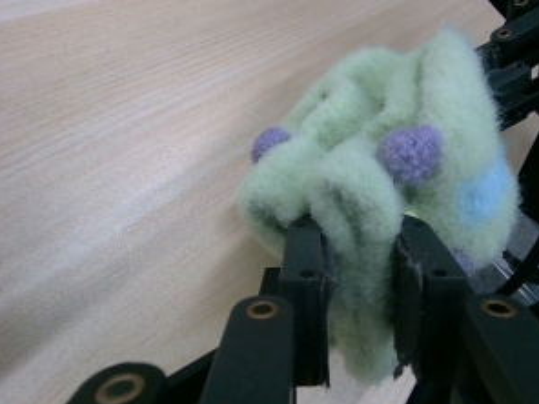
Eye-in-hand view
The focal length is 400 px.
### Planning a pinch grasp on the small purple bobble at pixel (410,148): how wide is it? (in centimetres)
1.4 centimeters

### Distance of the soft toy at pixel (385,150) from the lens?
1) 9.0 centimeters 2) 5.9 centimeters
1

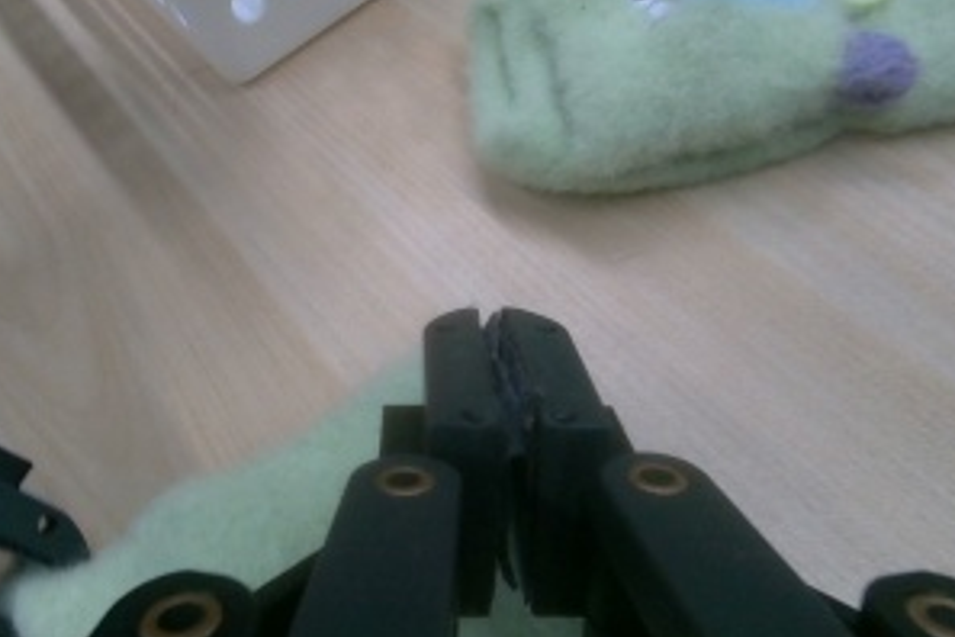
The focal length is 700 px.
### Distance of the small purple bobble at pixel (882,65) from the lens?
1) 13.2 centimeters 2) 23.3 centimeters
1

